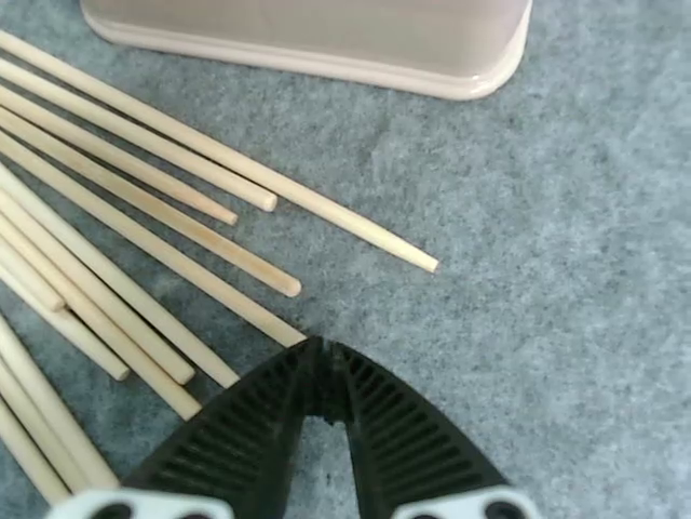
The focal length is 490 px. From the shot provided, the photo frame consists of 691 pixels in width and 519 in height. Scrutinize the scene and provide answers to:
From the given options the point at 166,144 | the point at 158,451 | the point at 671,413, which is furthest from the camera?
the point at 166,144

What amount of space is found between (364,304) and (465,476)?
65 mm

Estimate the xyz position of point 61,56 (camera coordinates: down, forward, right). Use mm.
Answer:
(-67, 162, -99)

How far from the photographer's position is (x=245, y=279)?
144mm

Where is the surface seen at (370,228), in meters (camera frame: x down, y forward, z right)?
(-0.009, 0.140, 0.003)

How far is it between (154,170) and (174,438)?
0.297ft

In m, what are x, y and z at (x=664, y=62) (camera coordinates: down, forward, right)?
(-0.059, 0.145, 0.091)

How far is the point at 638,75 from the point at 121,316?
167mm

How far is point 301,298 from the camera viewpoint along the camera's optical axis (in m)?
0.14

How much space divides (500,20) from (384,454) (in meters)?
0.10

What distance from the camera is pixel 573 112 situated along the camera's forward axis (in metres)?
0.14

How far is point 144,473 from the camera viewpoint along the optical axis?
7.8 centimetres

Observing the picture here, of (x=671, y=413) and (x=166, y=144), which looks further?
(x=166, y=144)

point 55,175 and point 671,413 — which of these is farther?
point 55,175

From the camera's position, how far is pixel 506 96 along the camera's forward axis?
14.7 centimetres

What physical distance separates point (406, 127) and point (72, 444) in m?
0.13

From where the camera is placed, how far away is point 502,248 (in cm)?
14.0

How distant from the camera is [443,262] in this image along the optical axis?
0.14 metres

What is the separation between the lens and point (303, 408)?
10.7cm

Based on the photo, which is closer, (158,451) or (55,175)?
(158,451)

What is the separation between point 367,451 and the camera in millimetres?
87

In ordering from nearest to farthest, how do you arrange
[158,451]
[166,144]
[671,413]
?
[158,451]
[671,413]
[166,144]

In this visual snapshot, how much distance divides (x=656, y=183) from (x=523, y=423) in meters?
0.08
